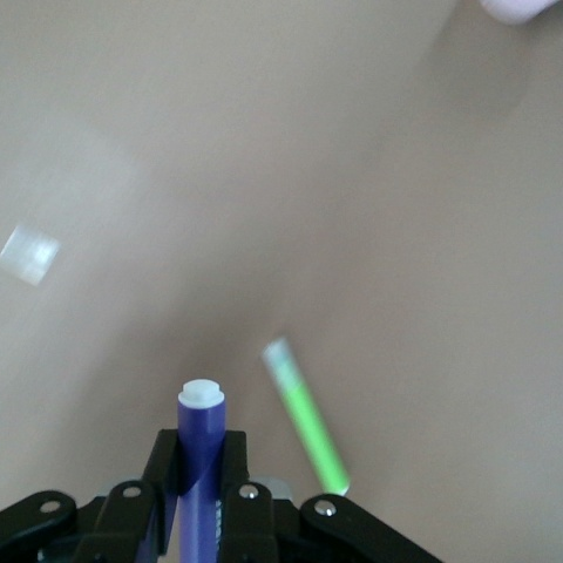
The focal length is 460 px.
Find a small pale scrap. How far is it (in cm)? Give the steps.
Position in the image: (28, 252)
Edges: (16, 275), (40, 231)
Apparent size = √((40 − 16)² + (275 − 231)²) = 50 px
True size ≈ 3.2 cm
Distance from the camera = focal length × true size ÷ apparent size = 460 × 3.2 ÷ 50 = 29.4 cm
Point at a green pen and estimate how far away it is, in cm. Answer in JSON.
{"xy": [278, 358], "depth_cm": 33.6}
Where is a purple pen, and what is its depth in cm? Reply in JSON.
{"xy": [199, 399], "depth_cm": 14.9}
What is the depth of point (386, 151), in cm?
34.9
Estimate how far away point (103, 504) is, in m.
0.11
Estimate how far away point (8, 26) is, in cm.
28.1
